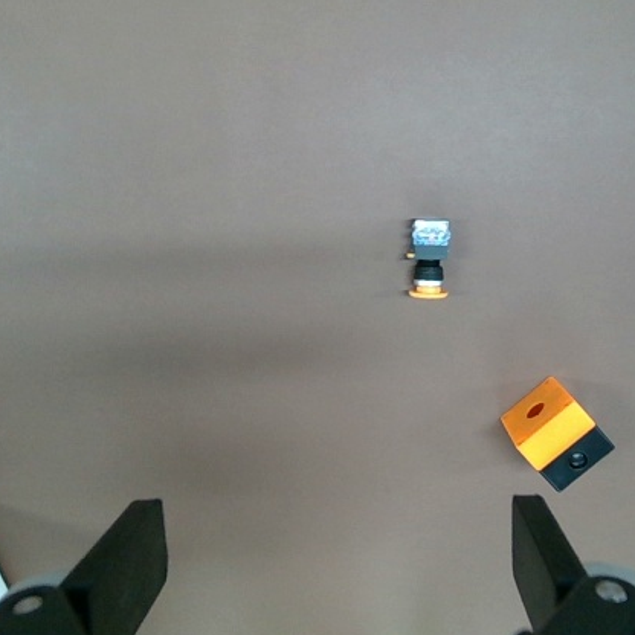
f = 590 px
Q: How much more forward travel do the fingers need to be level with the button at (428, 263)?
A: ~0.429 m
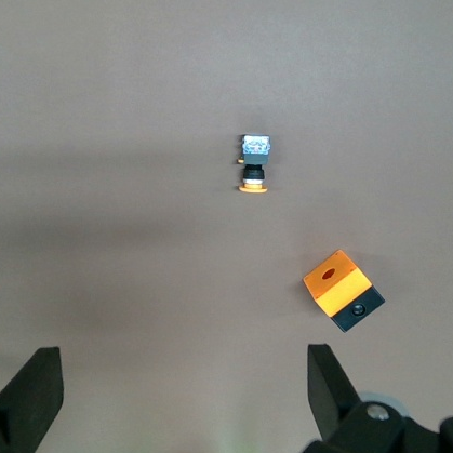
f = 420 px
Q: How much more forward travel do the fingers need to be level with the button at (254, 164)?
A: ~0.418 m
